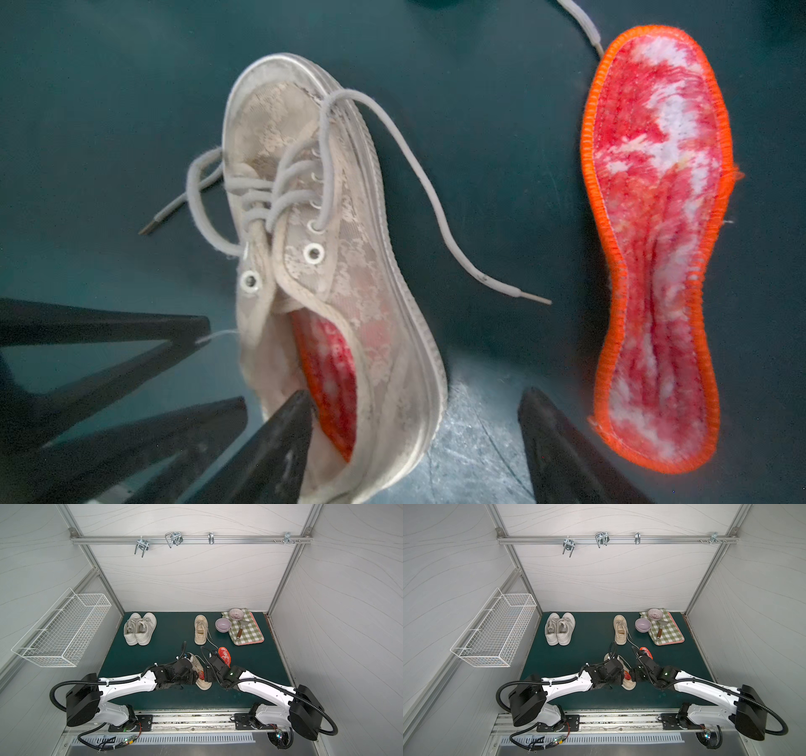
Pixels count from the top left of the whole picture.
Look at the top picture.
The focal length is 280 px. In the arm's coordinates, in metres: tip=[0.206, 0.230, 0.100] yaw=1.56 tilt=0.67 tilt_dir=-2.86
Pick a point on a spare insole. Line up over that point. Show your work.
Spare insole: pixel (662, 243)
Where the gripper would land: (446, 360)
Offset right in the image ≈ 0.120 m
Offset up in the image ≈ 0.063 m
Image right, in the arm's axes = (cos(yaw), sin(yaw)) = (cos(1.56), sin(1.56)) = (0.011, 1.000)
Image up, in the arm's axes = (-sin(yaw), cos(yaw)) = (-1.000, 0.011)
Move = offset right × image right + offset up × image up = 0.120 × (0.011, 1.000) + 0.063 × (-1.000, 0.011) = (-0.062, 0.121) m
Target = tip + move = (0.206, 0.230) + (-0.062, 0.121) = (0.144, 0.351) m
Length of the move = √((-0.062)² + 0.121²) = 0.136 m
Lined up already (within 0.02 m)? 0.136 ≥ 0.02, so no
